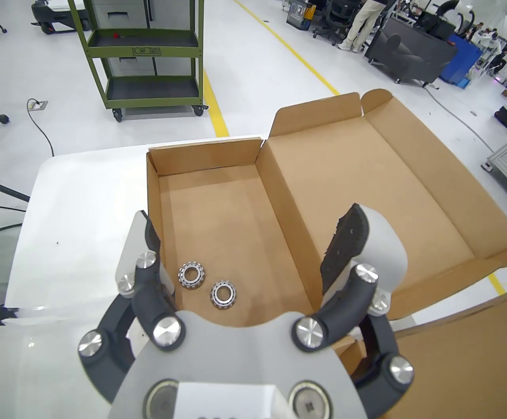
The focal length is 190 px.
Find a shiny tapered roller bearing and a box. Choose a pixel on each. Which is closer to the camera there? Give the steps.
Shiny tapered roller bearing: at (187, 268), depth ≈ 27.5 cm
Box: at (247, 210), depth ≈ 35.0 cm
Depths: 27.5 < 35.0
Closer to the camera: shiny tapered roller bearing
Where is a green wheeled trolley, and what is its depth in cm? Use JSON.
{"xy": [147, 44], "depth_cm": 105.8}
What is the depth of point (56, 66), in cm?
165.7
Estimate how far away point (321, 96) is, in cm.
190.1
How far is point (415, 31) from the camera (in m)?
2.04
